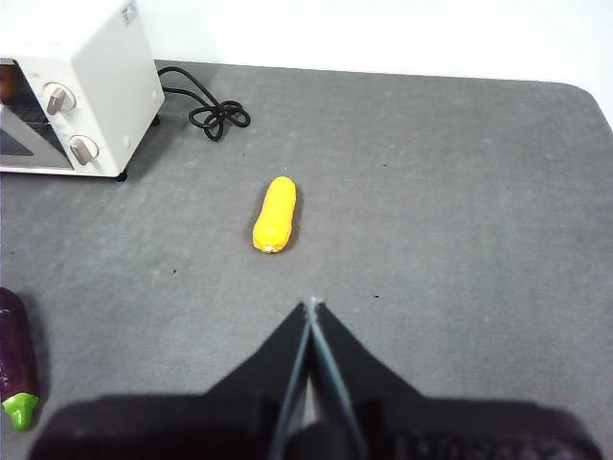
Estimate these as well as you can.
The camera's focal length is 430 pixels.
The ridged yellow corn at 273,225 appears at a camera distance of 526 mm.
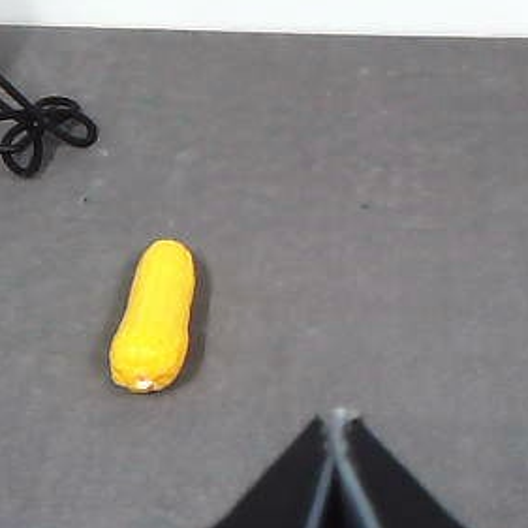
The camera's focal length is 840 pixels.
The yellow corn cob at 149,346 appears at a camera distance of 517 mm.
